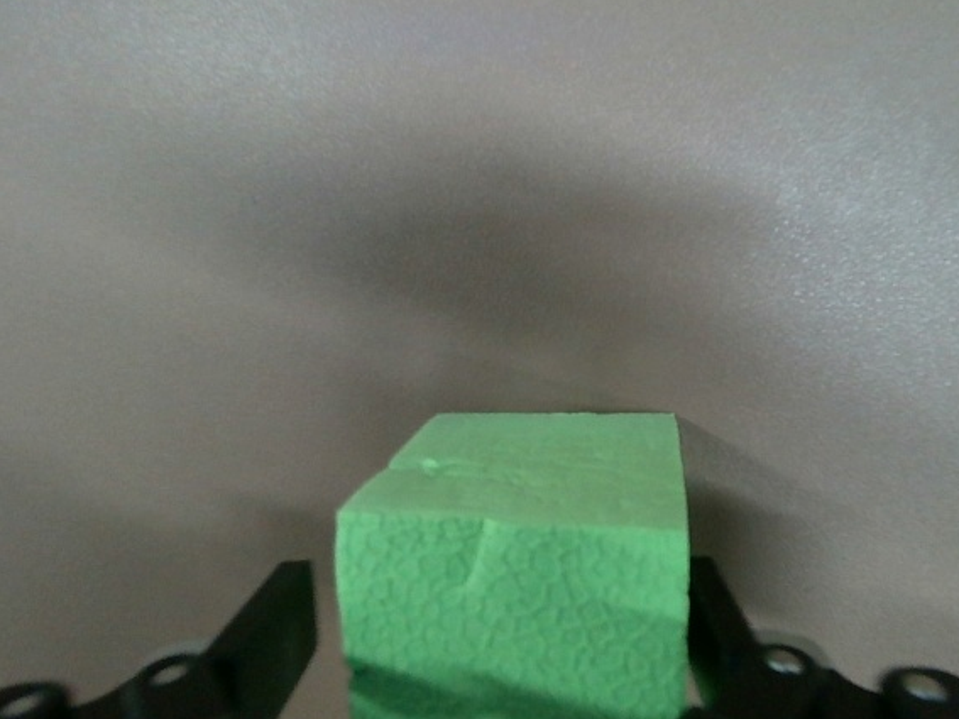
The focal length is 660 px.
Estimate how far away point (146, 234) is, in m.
0.170
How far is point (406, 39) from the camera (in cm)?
15.0
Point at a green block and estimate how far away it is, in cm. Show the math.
Position in the image: (513, 555)
Edges: (337, 576), (687, 576)
Span in the image = 687 - 337 = 350 px
True span ≈ 5.6 cm
Distance = focal length × true span / span in the image = 660 × 5.6 / 350 = 10.6 cm
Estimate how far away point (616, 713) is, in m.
0.102
